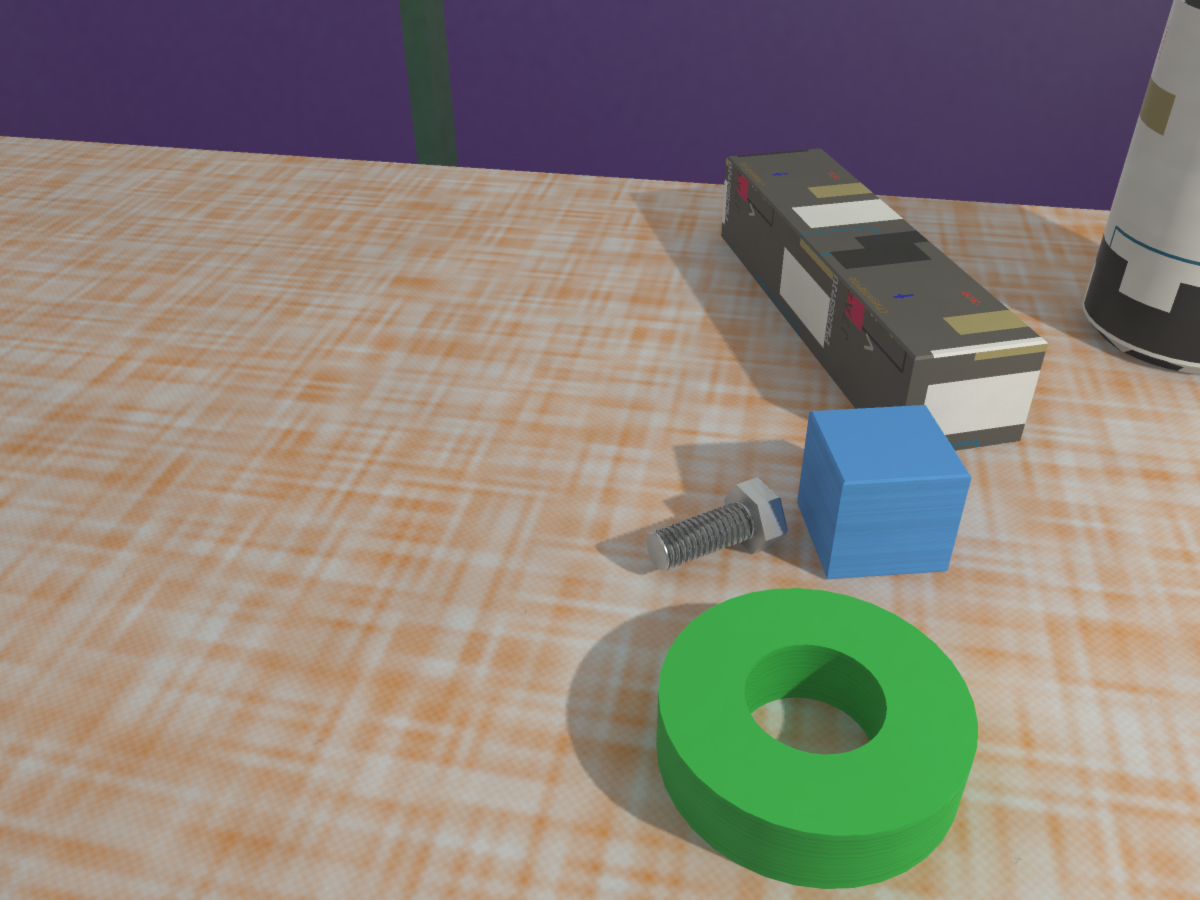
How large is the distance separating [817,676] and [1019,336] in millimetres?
142

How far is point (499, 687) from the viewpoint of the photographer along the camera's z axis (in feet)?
0.85

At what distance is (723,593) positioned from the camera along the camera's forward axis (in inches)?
11.30

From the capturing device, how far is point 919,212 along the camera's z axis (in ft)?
1.66

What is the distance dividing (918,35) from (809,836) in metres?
3.78

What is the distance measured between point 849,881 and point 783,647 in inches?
2.12

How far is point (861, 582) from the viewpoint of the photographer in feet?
0.95

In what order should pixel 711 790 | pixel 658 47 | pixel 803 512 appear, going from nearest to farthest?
pixel 711 790, pixel 803 512, pixel 658 47

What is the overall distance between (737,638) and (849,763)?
0.04 meters

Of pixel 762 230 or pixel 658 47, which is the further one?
pixel 658 47

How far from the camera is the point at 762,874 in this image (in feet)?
0.71

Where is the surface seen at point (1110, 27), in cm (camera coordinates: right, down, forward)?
(179.1, -148.3, 357.7)

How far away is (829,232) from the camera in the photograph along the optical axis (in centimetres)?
39.1

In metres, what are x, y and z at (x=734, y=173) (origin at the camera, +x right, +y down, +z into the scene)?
(0.060, -0.123, 0.452)

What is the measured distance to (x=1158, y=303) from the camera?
0.37 meters

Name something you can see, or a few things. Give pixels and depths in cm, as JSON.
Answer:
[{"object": "cube", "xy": [881, 491], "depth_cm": 27.3}, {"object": "box", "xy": [879, 298], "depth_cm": 34.6}]

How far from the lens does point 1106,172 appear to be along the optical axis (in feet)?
8.04

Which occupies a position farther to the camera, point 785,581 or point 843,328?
point 843,328
